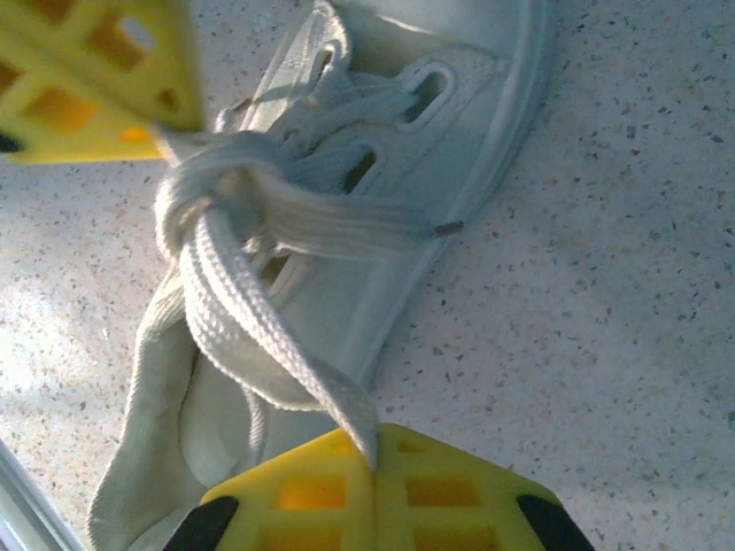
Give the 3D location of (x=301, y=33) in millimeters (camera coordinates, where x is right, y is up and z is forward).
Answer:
(-24, 87, 157)

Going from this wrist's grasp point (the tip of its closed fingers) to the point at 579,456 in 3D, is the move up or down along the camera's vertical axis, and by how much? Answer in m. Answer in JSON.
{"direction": "down", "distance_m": 0.037}

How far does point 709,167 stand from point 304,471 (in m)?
0.177

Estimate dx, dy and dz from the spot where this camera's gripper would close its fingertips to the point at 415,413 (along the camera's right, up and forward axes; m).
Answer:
(0.019, -0.024, 0.105)

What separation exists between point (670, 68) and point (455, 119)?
0.093 meters

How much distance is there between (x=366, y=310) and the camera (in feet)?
0.501

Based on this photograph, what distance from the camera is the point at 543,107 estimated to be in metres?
0.176

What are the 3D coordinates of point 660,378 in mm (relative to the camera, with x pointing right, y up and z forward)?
(112, -38, 170)

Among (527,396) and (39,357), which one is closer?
(527,396)

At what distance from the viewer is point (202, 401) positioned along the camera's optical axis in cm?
15.4

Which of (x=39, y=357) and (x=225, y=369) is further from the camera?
(x=39, y=357)

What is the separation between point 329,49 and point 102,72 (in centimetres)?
7.8

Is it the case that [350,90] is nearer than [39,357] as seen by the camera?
Yes

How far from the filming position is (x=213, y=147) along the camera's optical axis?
99 mm

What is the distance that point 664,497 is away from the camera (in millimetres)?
172

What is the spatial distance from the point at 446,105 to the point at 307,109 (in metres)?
0.042

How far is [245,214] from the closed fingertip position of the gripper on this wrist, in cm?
5.8

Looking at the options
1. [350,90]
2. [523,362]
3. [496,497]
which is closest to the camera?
[496,497]

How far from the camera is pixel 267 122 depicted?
0.158 meters

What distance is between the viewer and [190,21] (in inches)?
3.96

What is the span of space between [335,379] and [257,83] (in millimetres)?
177

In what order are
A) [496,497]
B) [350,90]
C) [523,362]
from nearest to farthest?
[496,497] < [350,90] < [523,362]

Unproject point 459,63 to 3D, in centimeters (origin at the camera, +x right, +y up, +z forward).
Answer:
(2.7, 6.5, 13.4)

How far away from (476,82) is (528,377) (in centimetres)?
11.6

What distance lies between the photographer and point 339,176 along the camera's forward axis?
5.11 inches

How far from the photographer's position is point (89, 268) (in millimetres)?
243

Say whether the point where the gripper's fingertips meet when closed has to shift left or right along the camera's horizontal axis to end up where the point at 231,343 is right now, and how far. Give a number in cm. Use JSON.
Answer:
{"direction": "left", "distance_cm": 3.0}
